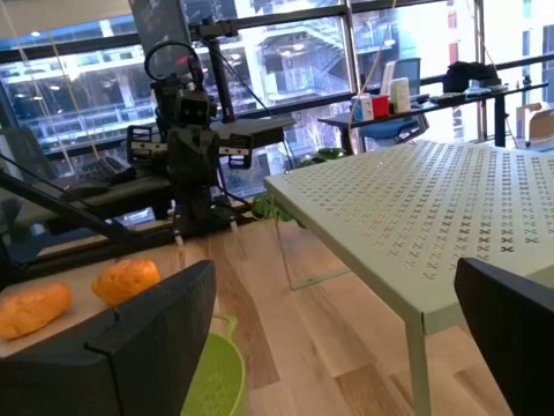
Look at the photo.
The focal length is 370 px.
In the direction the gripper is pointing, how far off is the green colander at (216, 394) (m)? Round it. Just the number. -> 0.13
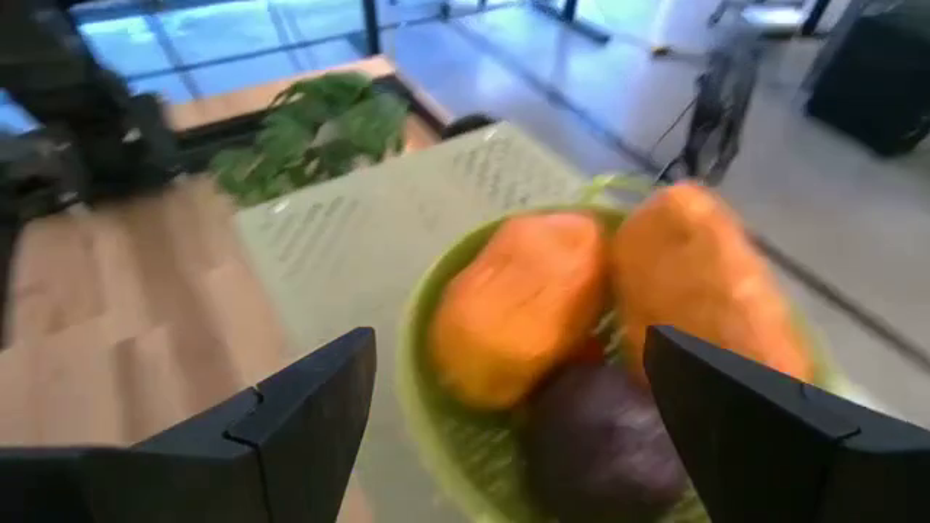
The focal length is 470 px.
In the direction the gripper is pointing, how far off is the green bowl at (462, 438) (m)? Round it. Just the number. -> 0.04
